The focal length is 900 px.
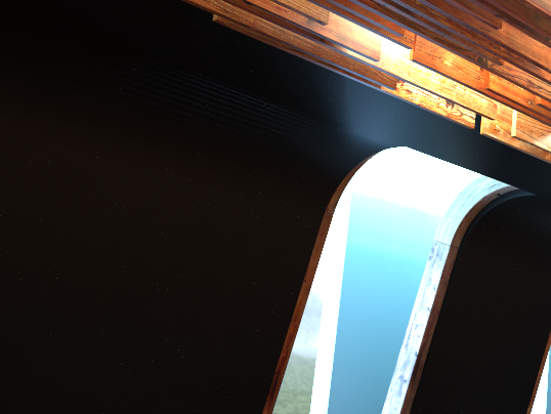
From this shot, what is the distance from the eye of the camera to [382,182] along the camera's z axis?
8049mm

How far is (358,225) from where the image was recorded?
25.7ft

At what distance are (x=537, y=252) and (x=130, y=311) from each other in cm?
373

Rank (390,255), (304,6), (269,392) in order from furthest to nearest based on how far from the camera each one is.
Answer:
(390,255) > (269,392) > (304,6)

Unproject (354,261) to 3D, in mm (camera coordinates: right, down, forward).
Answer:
(687, 469, 7780)

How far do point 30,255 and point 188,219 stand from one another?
921 mm

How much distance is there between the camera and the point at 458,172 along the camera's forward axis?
27.8 feet

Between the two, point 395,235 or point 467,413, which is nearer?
point 467,413

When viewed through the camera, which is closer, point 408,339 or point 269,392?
point 269,392

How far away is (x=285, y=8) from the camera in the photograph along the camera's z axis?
126 inches

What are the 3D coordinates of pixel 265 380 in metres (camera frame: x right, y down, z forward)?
(-0.05, 1.10, 5.90)

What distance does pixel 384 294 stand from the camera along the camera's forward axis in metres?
8.01

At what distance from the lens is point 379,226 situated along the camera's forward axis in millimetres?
7999

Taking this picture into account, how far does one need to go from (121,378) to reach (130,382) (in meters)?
0.07

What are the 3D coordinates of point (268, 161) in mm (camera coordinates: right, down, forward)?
(-37, -275, 5419)

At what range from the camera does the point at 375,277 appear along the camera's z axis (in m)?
7.94

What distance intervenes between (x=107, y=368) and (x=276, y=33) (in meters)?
2.49

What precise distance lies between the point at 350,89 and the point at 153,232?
145 centimetres

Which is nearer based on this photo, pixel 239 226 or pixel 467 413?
pixel 239 226

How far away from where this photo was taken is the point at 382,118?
488cm

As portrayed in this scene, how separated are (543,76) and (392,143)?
79.6 inches

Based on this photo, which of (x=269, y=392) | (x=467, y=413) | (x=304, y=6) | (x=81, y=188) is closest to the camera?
(x=304, y=6)

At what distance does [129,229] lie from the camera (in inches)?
198
